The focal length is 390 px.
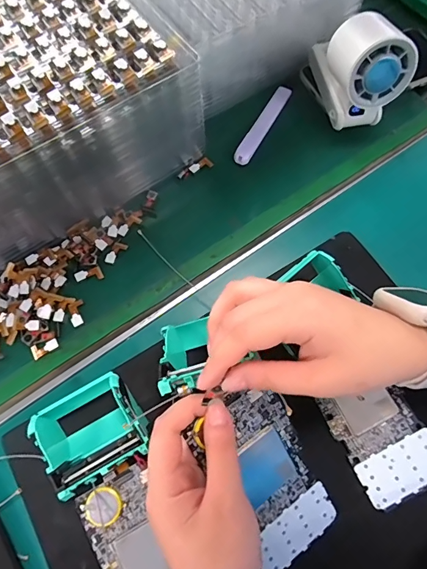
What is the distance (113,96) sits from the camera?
11.36 inches

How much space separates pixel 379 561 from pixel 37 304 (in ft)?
1.126

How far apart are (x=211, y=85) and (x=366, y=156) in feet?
0.574

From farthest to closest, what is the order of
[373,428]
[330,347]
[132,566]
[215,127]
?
[215,127] → [373,428] → [132,566] → [330,347]

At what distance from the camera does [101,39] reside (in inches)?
11.38

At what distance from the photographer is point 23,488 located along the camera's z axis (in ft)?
0.977

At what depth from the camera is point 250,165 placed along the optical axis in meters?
0.385

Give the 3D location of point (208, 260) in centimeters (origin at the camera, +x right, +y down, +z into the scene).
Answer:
(-0.4, -2.2, 35.2)

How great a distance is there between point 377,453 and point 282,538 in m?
0.094

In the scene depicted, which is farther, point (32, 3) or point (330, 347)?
point (32, 3)

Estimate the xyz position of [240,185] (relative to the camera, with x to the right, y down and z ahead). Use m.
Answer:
(0.027, -0.099, 0.383)

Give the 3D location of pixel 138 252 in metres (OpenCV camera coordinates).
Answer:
(-0.068, -0.030, 0.353)

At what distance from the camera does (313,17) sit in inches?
15.93

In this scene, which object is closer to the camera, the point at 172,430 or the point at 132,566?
the point at 172,430

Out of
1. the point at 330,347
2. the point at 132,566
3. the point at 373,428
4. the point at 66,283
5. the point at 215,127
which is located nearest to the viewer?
the point at 330,347

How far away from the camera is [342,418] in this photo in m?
0.303

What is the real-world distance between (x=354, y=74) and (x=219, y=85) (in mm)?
140

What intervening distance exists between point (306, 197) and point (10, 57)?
10.75 inches

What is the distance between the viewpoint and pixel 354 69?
319 millimetres

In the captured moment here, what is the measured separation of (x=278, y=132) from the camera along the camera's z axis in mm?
400

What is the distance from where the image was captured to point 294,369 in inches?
8.60

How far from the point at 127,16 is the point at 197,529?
1.164 feet

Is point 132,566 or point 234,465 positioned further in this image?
point 132,566
